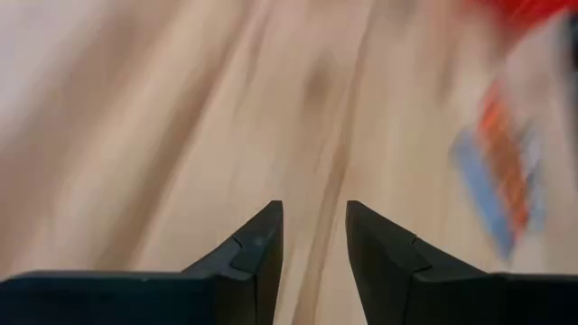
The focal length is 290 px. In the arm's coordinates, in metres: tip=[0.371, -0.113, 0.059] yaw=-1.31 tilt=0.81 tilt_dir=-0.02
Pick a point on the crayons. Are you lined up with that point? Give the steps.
Crayons: at (501, 176)
Going straight down, the gripper lands at: (277, 243)
Offset right in the picture ≈ 0.179 m
Offset up in the picture ≈ 0.057 m
Picture right, in the arm's axes = (cos(yaw), sin(yaw)) = (cos(-1.31), sin(-1.31)) = (0.258, -0.966)
Picture up, in the arm's axes = (-sin(yaw), cos(yaw)) = (0.966, 0.258)
Move = offset right × picture right + offset up × picture up = 0.179 × (0.258, -0.966) + 0.057 × (0.966, 0.258) = (0.101, -0.158) m
Goal = tip + move = (0.371, -0.113) + (0.101, -0.158) = (0.472, -0.271) m
Distance to move = √(0.101² + (-0.158)²) = 0.188 m
Lined up (within 0.02 m)? 0.188 ≥ 0.02, so no
